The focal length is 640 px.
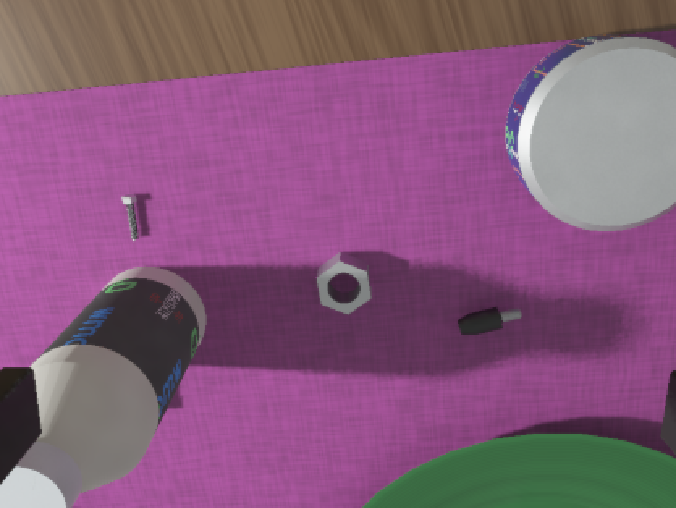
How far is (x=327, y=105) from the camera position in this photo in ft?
1.001

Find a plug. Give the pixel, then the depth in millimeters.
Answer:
(485, 321), 331 millimeters

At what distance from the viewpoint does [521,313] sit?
34.0cm

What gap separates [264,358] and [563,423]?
17.1cm

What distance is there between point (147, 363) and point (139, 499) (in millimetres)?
165

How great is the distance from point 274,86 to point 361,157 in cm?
5.4

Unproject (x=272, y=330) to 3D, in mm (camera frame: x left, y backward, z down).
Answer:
(36, -351, 41)

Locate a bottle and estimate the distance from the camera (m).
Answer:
(101,397), 0.247 m

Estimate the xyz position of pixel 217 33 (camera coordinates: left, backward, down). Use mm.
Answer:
(57, -297, -104)

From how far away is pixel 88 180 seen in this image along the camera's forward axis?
1.064 ft

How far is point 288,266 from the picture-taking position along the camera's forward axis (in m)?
0.337

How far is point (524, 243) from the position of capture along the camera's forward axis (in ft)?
1.070

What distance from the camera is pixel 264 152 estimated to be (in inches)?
12.40

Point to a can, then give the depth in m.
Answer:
[612,131], 0.269 m

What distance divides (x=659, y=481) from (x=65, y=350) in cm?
31.4

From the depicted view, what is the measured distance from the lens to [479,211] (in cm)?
32.1

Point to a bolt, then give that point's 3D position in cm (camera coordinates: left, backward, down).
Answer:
[131, 214], at (10.5, -32.5, -2.0)

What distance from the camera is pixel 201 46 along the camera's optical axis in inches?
11.78

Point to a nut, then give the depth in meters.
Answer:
(337, 296), 0.333 meters
